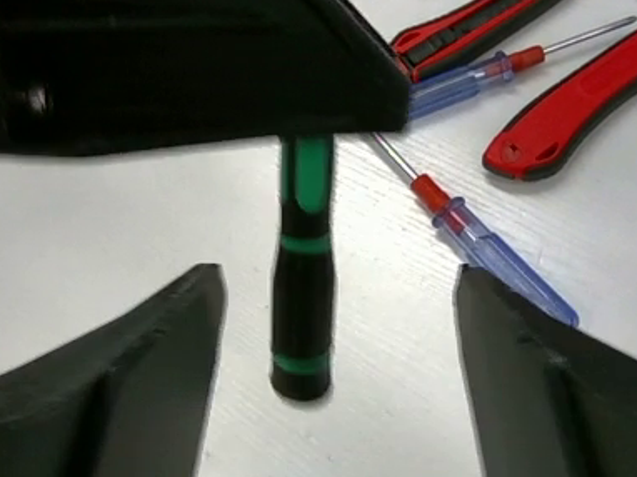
Is the thin screwdriver at (481, 247) found on the right side of the jaws from the camera's view? yes
After going 0.32m forward, am I still short of the thin screwdriver at (481, 247)? no
How close are the fingertips to the black-and-green screwdriver at (302, 286), distance-wise? The distance from the fingertips to the black-and-green screwdriver at (302, 286) is 0.008m.
